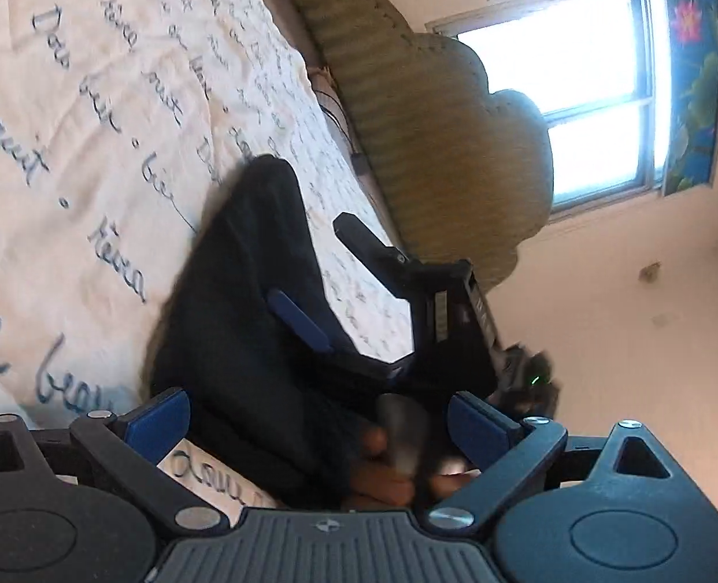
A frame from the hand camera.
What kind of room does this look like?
A bedroom
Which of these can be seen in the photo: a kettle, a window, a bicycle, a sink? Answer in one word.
Window
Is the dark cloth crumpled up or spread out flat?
Crumpled up
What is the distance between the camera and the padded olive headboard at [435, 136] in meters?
1.628
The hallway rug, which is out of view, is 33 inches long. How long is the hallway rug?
The hallway rug is 33 inches long.
